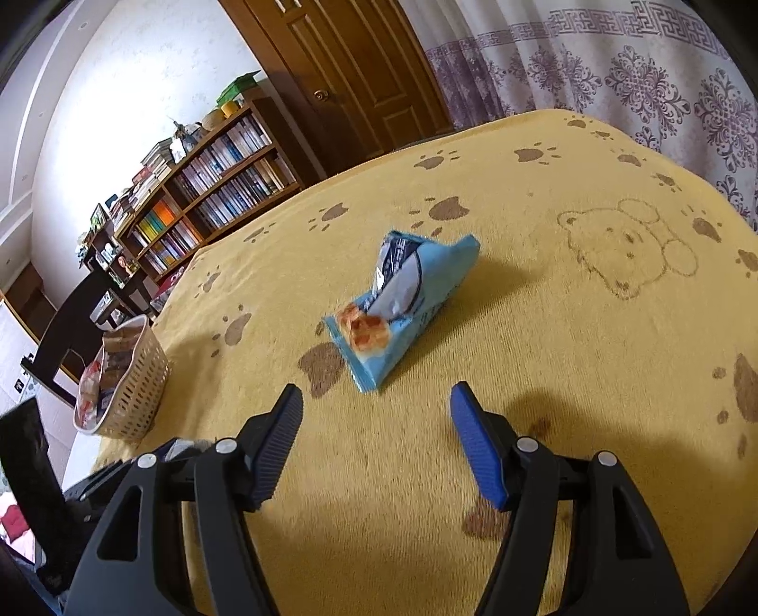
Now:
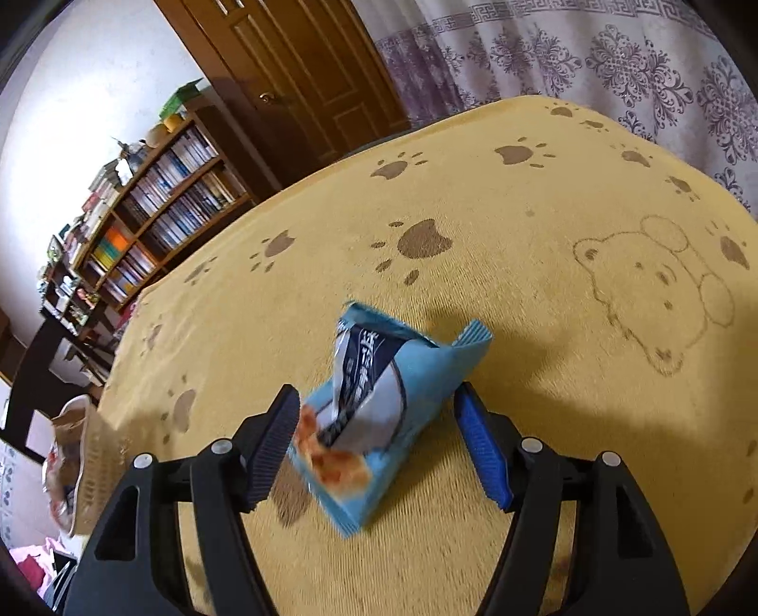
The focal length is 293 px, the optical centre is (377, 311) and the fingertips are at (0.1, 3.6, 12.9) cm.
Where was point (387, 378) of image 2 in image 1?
[411, 261]
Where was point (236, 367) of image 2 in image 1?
[291, 295]
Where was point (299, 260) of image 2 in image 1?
[351, 222]
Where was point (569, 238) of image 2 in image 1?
[556, 210]
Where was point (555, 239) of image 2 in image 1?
[545, 211]
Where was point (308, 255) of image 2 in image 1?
[358, 219]
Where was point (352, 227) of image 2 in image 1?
[395, 200]
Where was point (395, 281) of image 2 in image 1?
[425, 233]
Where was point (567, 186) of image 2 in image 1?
[564, 178]
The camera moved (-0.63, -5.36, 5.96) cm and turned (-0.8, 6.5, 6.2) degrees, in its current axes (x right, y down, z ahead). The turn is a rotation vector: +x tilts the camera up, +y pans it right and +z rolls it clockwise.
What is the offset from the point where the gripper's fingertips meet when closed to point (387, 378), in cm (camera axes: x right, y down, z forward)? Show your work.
In image 1: (411, 261)
Lens distortion: small
With the camera's turn undone = (411, 261) rotated by (0.8, -6.5, -6.2) degrees = (372, 255)
Shift in y = 255 - 378 = -123 px
Pixels from centre = 255 - 311 = -56 px
Depth = (focal length * move down - pixels from centre * move ahead) / shift = (293 * (-5.36) - (-56) * 5.96) / (-123) = (-1570.48 - (-333.76)) / (-123) = -1236.72 / (-123) = 10.1 cm
Right of the camera = (x - centre x) * depth / focal length = (387 - 377) * 10.1 / 293 = 0.3 cm
Down from the camera = (y - centre y) * depth / focal length = (378 - 311) * 10.1 / 293 = 2.3 cm
From the fingertips = (right, down, depth) - fingertips = (0.3, 2.3, 10.1) - (0.1, 3.6, 12.9) = (0.2, -1.3, -2.8) cm
Between the fingers? no
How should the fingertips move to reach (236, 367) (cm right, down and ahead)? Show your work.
In image 1: (291, 295)
Lens distortion: too large to triangulate
Depth ≈ 20.5 cm
Right of the camera ≈ -11.0 cm
Down from the camera ≈ 4.4 cm
From the fingertips = (right, down, depth) - fingertips = (-11.0, 4.4, 20.5) - (0.1, 3.6, 12.9) = (-11.1, 0.8, 7.6) cm
Between the fingers? no
